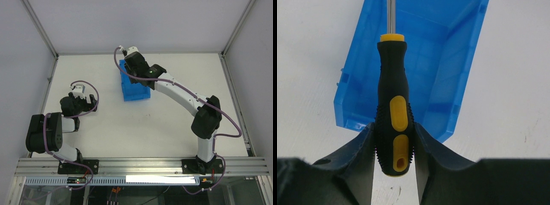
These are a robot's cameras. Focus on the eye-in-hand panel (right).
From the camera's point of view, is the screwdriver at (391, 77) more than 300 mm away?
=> no
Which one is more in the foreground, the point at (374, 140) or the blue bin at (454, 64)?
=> the point at (374, 140)
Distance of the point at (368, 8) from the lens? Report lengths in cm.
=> around 21.7 cm
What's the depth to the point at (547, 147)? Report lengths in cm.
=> around 39.0 cm
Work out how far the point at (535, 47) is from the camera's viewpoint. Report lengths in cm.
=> around 38.8 cm
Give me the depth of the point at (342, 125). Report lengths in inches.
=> around 10.0 in
